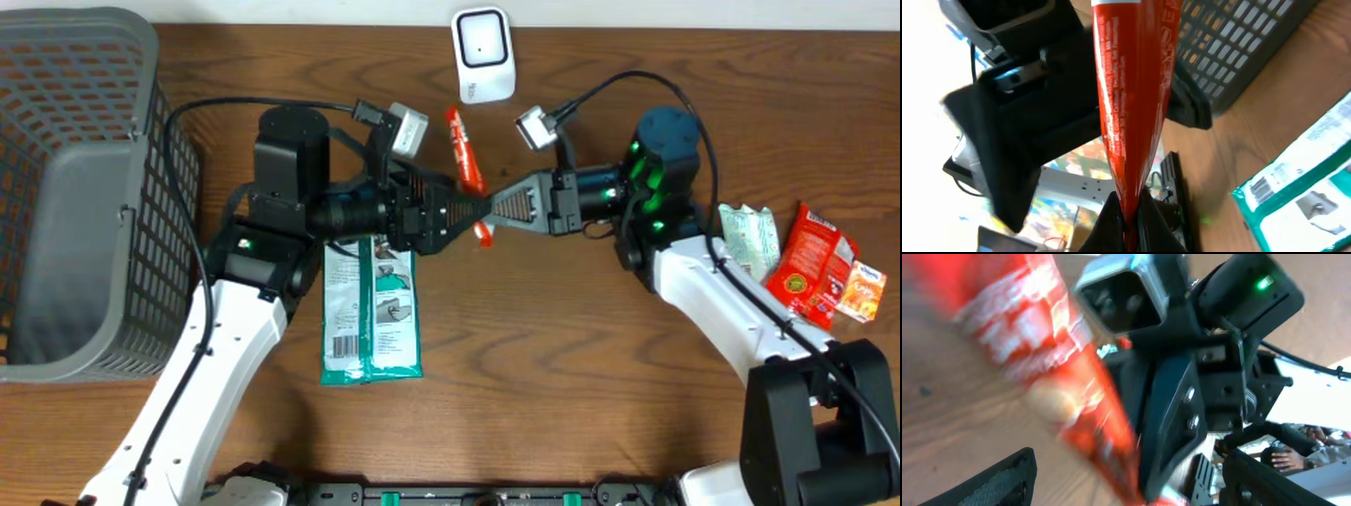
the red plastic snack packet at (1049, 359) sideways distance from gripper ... 0.9 in to the left.
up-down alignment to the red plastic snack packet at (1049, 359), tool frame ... 1.9 in up.
